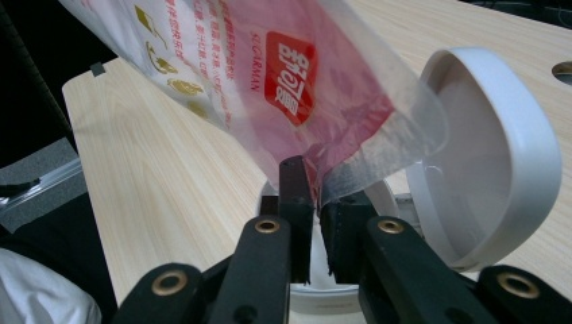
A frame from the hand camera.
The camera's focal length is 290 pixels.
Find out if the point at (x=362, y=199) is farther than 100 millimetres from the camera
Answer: No
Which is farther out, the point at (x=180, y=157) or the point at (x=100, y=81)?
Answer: The point at (x=100, y=81)
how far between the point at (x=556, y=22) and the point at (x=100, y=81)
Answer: 1878 millimetres
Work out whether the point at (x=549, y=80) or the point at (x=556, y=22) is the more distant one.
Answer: The point at (x=556, y=22)
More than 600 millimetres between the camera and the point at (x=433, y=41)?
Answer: No
